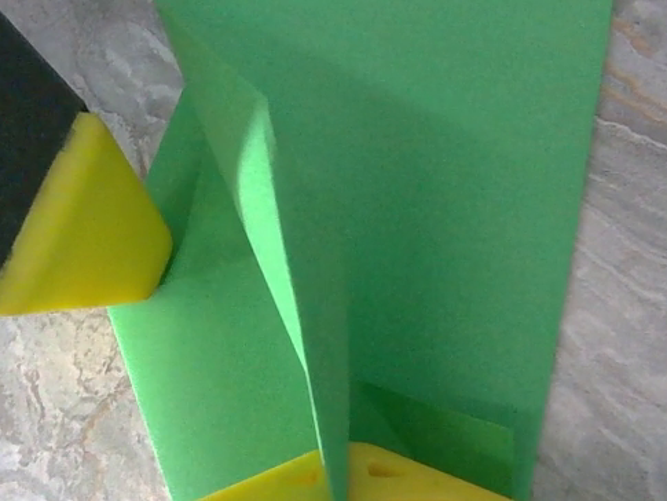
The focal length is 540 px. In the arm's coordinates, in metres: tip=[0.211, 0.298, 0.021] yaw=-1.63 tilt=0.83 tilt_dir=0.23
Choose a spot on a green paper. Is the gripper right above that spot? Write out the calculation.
Green paper: at (392, 94)
Going straight down, the gripper lands at: (351, 473)
Offset right in the picture ≈ 0.012 m
Offset up in the picture ≈ 0.078 m
Picture right, in the arm's axes = (cos(yaw), sin(yaw)) = (cos(-1.63), sin(-1.63)) = (-0.059, -0.998)
Picture up, in the arm's axes = (-sin(yaw), cos(yaw)) = (0.998, -0.059)
Move = offset right * picture right + offset up * picture up = 0.012 * (-0.059, -0.998) + 0.078 * (0.998, -0.059) = (0.077, -0.017) m
Target = tip + move = (0.211, 0.298) + (0.077, -0.017) = (0.288, 0.281) m
Distance to move = sqrt(0.077^2 + (-0.017)^2) = 0.079 m
Lined up (within 0.02 m)? 0.079 >= 0.02, so no
